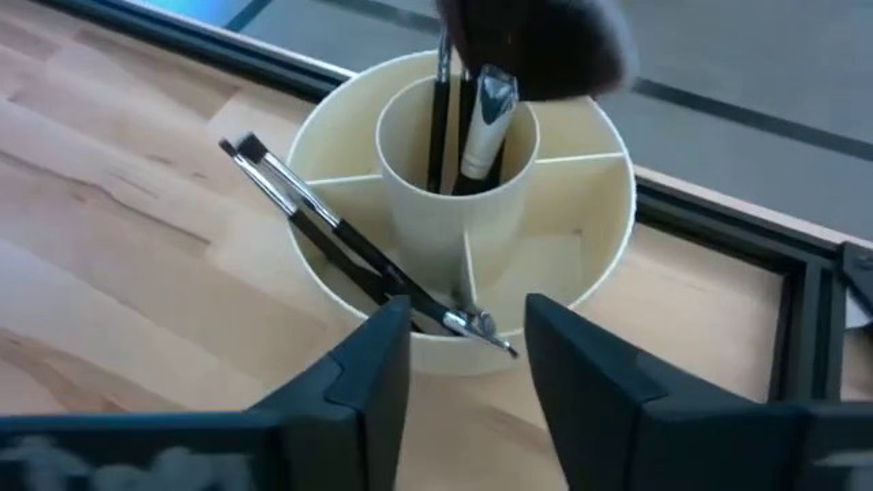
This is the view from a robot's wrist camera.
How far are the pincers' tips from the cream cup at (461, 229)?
6.5cm

